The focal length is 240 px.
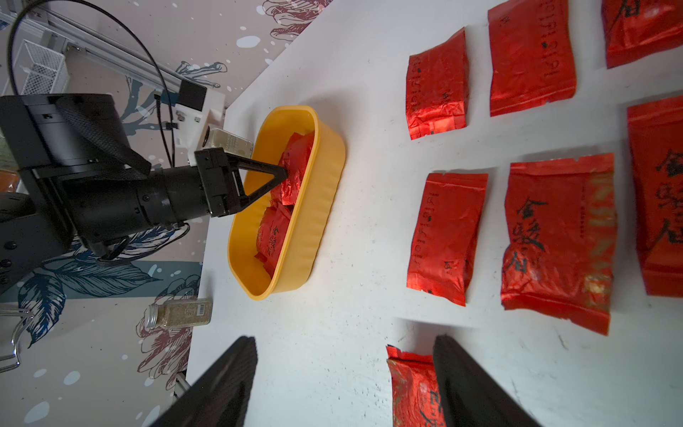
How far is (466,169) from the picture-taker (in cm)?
22.1

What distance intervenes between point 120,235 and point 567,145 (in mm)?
394

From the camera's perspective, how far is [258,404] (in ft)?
1.227

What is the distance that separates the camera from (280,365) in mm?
353

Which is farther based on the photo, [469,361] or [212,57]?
[212,57]

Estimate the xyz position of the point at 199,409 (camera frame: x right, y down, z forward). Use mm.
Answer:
(-38, 50, 64)

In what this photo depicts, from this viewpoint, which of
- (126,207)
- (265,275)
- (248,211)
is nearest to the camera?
(126,207)

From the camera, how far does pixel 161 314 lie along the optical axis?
0.493 m

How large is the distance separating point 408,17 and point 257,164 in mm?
257

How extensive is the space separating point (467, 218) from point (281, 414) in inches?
13.64

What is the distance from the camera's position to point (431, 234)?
217 mm

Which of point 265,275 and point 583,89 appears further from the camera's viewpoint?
point 265,275

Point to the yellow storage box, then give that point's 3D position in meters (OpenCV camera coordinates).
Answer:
(314, 221), at (-0.035, 0.012, 0.310)

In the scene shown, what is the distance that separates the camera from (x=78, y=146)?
201 millimetres

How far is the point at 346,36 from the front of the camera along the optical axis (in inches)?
15.04

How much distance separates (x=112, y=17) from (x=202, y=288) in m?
0.616

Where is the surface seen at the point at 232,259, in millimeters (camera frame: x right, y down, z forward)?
(-173, 71, 379)

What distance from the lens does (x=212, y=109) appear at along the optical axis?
0.905ft
